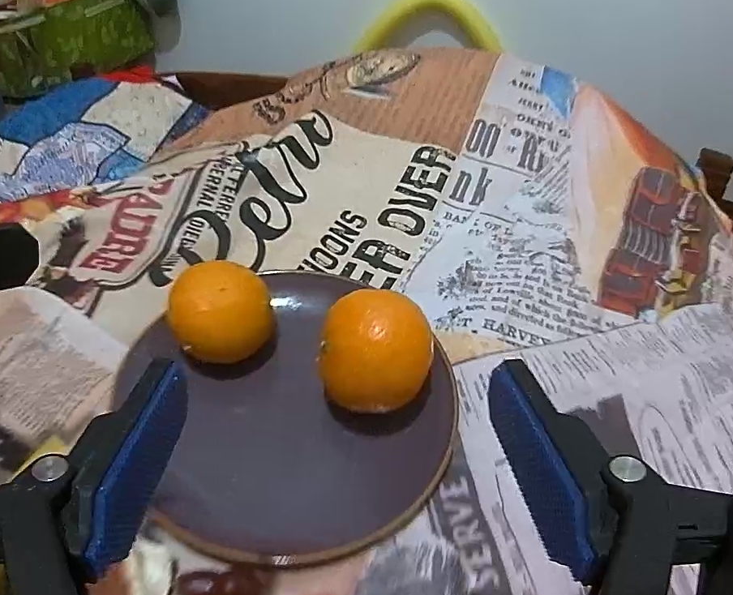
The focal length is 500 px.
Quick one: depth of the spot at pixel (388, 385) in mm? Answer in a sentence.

I'd say 248 mm.

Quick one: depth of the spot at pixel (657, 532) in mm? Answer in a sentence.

I'd say 61 mm.

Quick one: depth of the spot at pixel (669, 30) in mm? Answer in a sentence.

I'd say 1061 mm.

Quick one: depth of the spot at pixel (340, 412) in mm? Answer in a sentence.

I'd say 281 mm.

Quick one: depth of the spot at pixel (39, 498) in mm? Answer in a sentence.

I'd say 64 mm.

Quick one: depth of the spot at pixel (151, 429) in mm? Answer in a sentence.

I'd say 92 mm.

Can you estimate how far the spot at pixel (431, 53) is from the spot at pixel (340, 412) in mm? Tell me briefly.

Around 498 mm, point to point.

